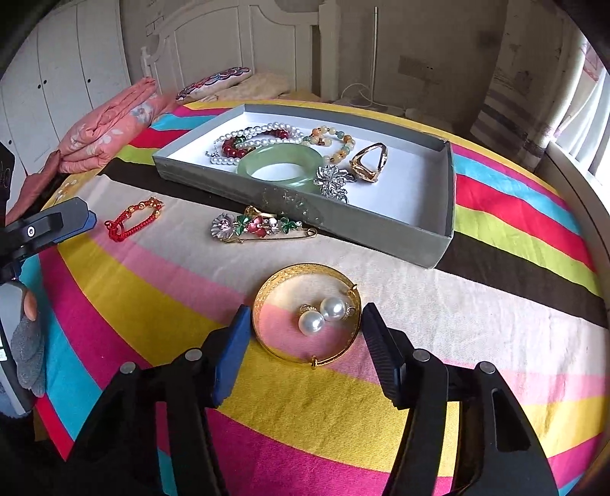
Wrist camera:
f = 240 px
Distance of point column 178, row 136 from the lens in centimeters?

32.0 centimeters.

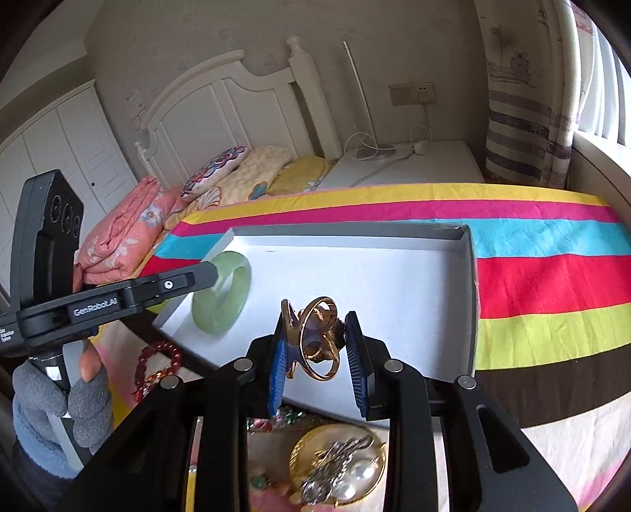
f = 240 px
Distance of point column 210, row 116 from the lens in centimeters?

103.0 centimeters.

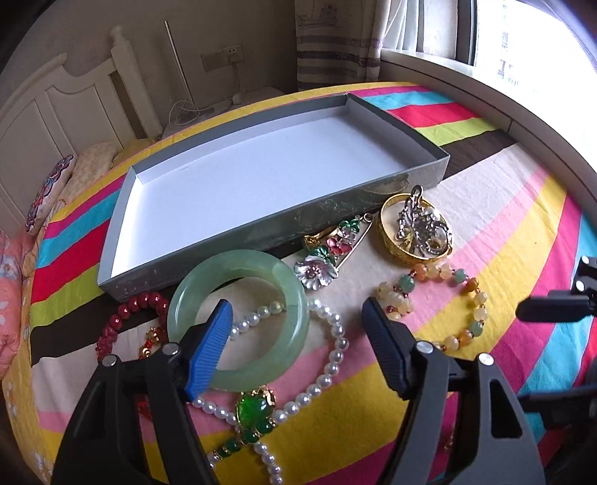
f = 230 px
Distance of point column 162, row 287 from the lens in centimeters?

14.1 centimeters.

